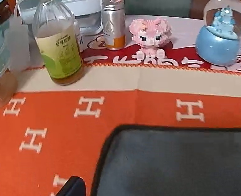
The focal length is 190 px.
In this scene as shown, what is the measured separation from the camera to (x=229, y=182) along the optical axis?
20.3 centimetres

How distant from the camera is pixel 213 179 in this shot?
0.212m

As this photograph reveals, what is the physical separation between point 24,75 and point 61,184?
0.290m

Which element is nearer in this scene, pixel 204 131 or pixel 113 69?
pixel 204 131

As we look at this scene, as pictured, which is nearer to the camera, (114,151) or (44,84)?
(114,151)

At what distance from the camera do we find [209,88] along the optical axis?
0.332 m

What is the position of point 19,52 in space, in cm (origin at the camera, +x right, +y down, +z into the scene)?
(-24.9, -11.4, 40.6)

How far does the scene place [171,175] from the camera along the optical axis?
0.743 feet

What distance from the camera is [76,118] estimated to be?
31.8 cm

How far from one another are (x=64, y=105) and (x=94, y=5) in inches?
9.52

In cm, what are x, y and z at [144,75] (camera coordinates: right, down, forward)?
(4.6, -4.4, 36.8)

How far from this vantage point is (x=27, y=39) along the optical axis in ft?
1.345

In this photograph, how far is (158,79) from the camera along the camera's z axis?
35.7 centimetres

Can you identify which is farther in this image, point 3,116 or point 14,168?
point 3,116

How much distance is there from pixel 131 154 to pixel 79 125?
104 millimetres

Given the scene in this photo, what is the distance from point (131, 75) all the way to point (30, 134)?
217 mm

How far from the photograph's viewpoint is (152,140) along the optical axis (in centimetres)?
26.5
